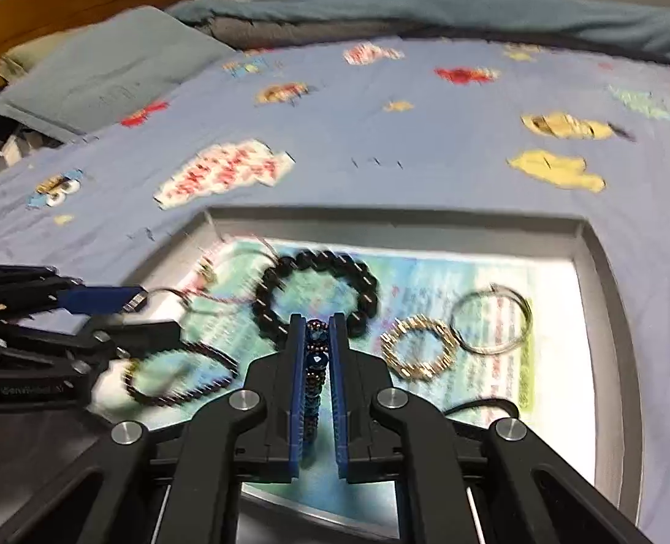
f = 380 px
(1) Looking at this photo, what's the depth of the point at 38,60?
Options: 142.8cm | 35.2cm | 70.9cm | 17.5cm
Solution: 70.9cm
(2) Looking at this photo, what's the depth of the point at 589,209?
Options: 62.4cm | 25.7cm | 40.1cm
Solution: 25.7cm
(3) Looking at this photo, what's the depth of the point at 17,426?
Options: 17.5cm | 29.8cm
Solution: 17.5cm
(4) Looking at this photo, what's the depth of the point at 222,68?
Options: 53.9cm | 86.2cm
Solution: 86.2cm
